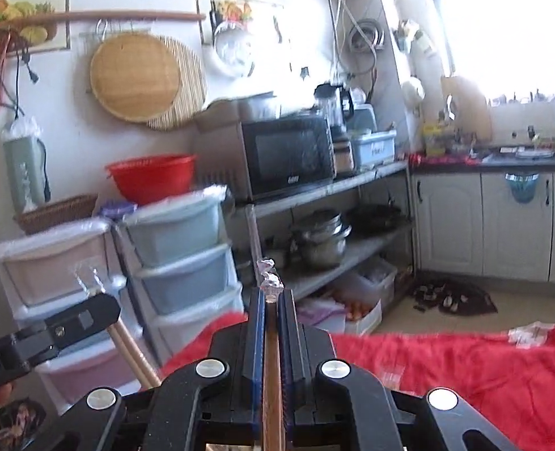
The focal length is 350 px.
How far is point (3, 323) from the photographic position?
88.0cm

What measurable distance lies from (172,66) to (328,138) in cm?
69.5

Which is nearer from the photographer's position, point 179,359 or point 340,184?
point 179,359

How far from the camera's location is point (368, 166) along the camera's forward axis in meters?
1.69

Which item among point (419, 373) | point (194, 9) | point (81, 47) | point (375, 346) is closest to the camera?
point (419, 373)

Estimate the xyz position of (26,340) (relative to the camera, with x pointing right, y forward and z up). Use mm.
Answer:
(-111, 120, -53)

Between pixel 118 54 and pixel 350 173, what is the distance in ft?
3.59

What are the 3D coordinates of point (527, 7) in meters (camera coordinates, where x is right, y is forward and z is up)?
(1.685, 1.518, 1.432)

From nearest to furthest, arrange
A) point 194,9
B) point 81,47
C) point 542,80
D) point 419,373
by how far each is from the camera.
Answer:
point 419,373 < point 81,47 < point 194,9 < point 542,80

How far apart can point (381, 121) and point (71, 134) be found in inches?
72.81

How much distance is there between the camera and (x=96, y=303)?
0.542 ft

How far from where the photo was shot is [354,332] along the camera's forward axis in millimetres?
1453

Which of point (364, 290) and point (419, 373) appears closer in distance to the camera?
point (419, 373)

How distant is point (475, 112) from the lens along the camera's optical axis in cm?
193.9

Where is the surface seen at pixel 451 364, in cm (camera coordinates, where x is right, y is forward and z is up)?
(29.4, 50.2, -23.6)

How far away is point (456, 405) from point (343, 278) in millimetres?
1614

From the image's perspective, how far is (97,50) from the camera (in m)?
1.04

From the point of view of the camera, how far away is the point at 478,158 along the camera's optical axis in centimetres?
167.7

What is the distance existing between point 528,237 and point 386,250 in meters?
0.85

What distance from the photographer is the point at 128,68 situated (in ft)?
3.69

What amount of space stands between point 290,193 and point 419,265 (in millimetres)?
1195

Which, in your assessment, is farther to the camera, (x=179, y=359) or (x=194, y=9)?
(x=194, y=9)

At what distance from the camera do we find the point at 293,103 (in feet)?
5.81
